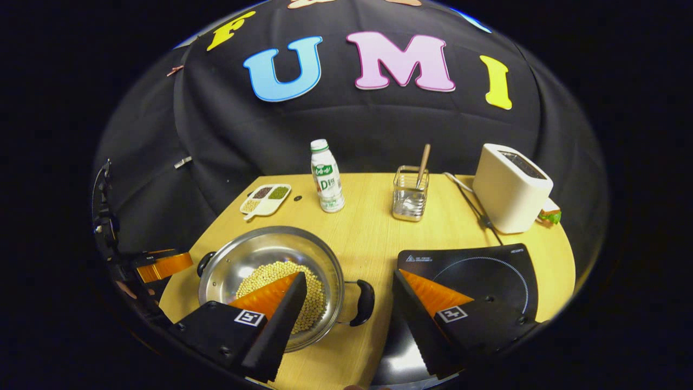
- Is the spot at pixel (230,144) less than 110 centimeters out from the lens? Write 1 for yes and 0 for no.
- 1
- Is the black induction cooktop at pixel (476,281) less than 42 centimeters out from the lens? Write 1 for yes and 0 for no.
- 1
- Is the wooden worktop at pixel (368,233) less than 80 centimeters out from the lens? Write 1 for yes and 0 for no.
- 1
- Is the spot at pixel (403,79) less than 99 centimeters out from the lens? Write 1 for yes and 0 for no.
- 1
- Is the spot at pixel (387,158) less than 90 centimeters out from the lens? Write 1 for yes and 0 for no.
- 1
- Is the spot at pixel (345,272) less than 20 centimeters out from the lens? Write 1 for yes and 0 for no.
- 0
